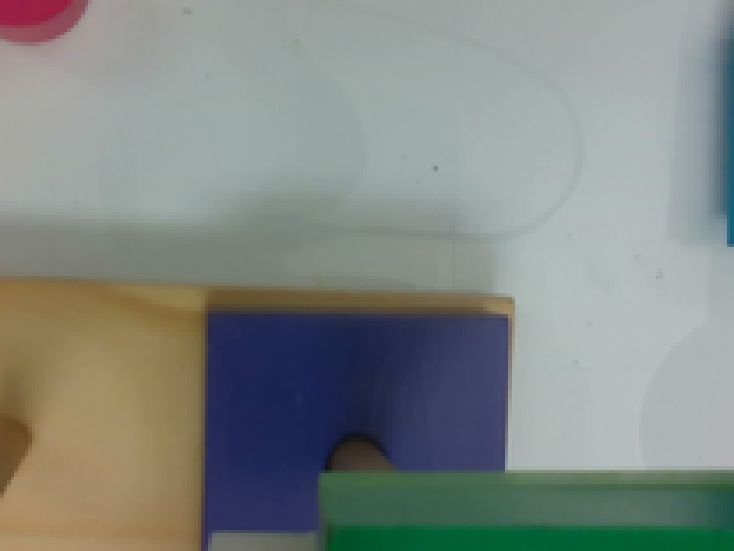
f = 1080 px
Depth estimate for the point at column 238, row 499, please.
Approx. 27.6cm
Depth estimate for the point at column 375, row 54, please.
Approx. 31.4cm
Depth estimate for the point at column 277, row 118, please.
Approx. 31.0cm
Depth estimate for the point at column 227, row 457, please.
Approx. 27.5cm
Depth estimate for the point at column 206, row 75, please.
Approx. 30.6cm
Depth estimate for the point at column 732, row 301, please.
Approx. 33.5cm
